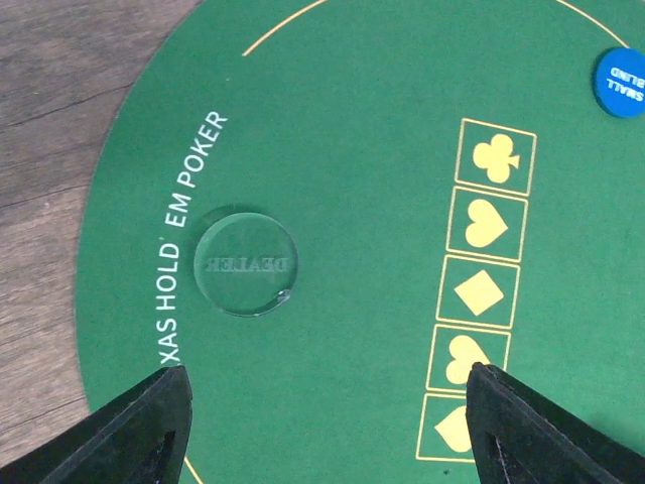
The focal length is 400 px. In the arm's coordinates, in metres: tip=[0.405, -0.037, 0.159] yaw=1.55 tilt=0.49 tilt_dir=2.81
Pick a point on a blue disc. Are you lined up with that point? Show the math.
Blue disc: at (619, 83)
Where the gripper would land: (289, 309)
Error right in the picture ≈ 0.234 m
Error up in the picture ≈ 0.153 m
Picture right, in the arm's axes = (cos(yaw), sin(yaw)) = (cos(1.55), sin(1.55)) = (0.021, 1.000)
Picture up, in the arm's axes = (-sin(yaw), cos(yaw)) = (-1.000, 0.021)
Move = error right · picture right + error up · picture up = 0.234 · (0.021, 1.000) + 0.153 · (-1.000, 0.021) = (-0.148, 0.237) m
Goal = tip + move = (0.405, -0.037) + (-0.148, 0.237) = (0.257, 0.200) m
Length of the move = √((-0.148)² + 0.237²) = 0.279 m
Lined up (within 0.02 m)? 0.279 ≥ 0.02, so no
